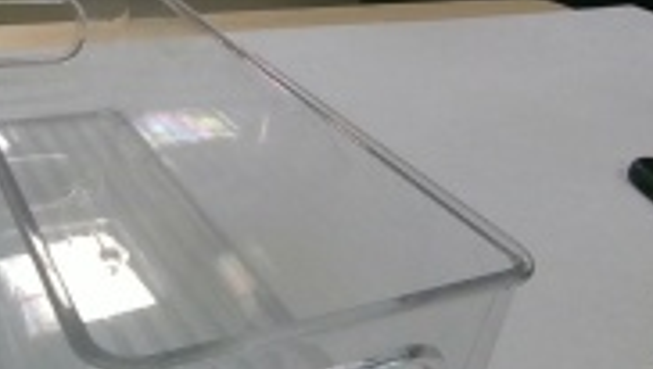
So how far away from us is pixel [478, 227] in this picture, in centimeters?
18.0
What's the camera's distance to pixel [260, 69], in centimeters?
25.3
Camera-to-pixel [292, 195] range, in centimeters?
25.1
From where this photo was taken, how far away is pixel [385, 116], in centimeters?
43.1
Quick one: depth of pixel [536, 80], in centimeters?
52.5
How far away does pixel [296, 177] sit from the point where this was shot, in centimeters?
24.6
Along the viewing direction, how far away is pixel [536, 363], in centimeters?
26.5
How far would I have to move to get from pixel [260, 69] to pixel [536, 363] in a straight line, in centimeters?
13.2
